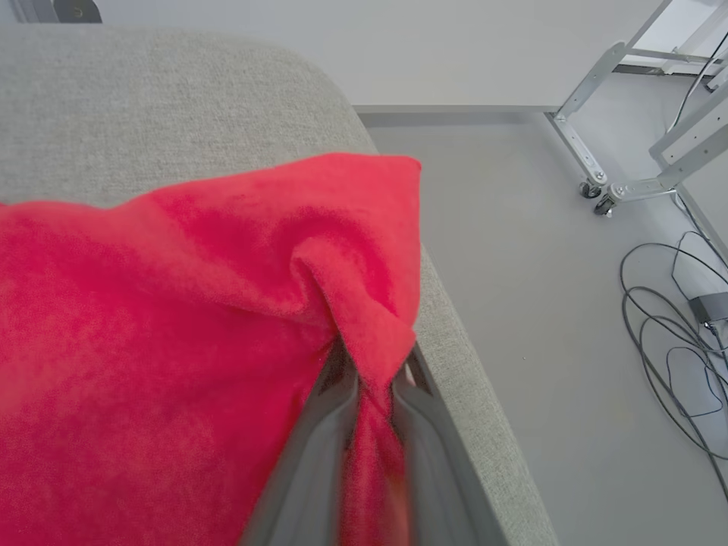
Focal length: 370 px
### How much distance separates the camera from the surface at (223, 168), in mm?
208

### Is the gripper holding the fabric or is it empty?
It's holding the fabric, pinched between its fingers.

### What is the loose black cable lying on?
the grey floor

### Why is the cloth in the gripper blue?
It isn't blue, the cloth is bright red.

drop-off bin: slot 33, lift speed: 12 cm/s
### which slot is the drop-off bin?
slot 33

### Which is further into the scene, the floor @ (531, 266) or the surface at (535, 191)?
surface at (535, 191)

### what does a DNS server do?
It translates domain names into IP addresses so computers can find each other.

### Please compare the surface at (506, 369) and the surface at (516, 214) and say which is nearer to the camera.
surface at (506, 369)

### Along the viewing direction, how far away is the surface at (99, 170), in mm?
190

